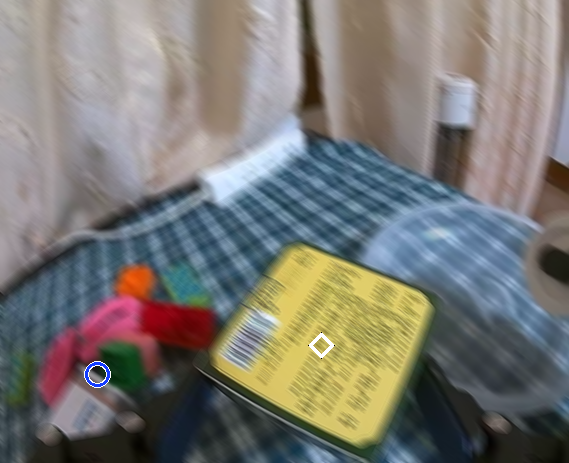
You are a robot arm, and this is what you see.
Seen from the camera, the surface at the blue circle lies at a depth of 223 mm.
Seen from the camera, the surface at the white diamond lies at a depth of 93 mm.
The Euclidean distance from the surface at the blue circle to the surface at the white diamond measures 241 mm.
